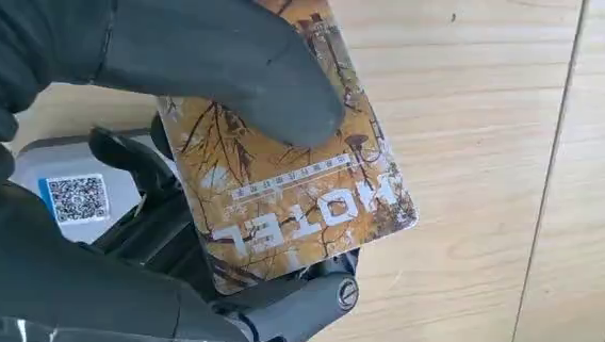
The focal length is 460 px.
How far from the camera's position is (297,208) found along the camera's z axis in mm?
123

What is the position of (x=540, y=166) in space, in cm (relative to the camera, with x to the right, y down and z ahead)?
(16.3, -0.3, 30.6)

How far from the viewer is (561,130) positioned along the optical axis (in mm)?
295

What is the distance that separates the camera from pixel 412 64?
0.246 metres

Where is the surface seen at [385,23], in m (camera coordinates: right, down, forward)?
(0.042, -0.073, 0.231)

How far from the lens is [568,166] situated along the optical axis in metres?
0.313

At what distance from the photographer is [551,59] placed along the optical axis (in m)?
0.269

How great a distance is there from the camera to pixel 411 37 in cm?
23.9

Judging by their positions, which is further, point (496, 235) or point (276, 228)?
point (496, 235)

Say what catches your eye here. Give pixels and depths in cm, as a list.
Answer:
- card (298, 196): 12.4 cm
- white sensor (70, 189): 21.1 cm

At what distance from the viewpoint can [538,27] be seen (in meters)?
0.256

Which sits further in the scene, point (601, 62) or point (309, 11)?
point (601, 62)

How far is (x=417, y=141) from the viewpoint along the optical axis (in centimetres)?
26.9

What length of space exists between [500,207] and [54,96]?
272 millimetres

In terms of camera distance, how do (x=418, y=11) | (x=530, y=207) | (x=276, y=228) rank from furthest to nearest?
1. (x=530, y=207)
2. (x=418, y=11)
3. (x=276, y=228)

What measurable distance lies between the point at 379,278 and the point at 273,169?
0.205 m

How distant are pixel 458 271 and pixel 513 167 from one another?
0.084 m

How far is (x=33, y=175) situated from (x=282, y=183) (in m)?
0.137
